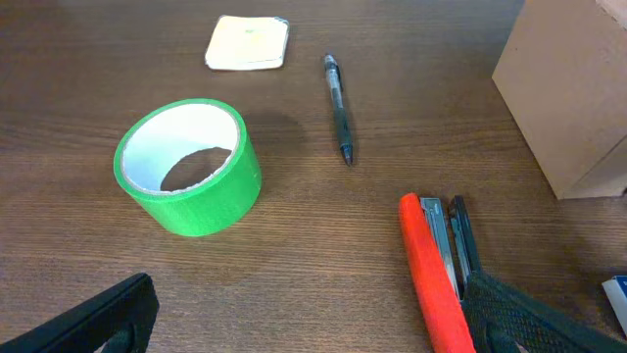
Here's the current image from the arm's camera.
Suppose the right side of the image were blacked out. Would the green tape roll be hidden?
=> No
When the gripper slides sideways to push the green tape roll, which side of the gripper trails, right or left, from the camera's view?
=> Right
